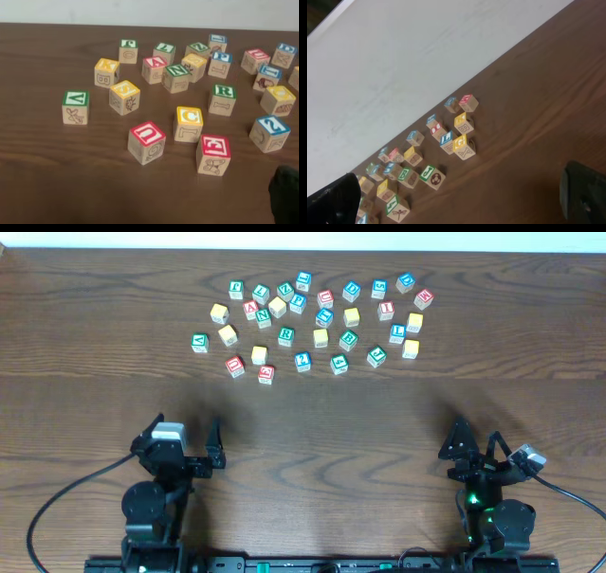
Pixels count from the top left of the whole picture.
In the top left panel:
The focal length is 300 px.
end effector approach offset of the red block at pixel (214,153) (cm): 17.1
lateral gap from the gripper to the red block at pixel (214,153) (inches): right by 3.7
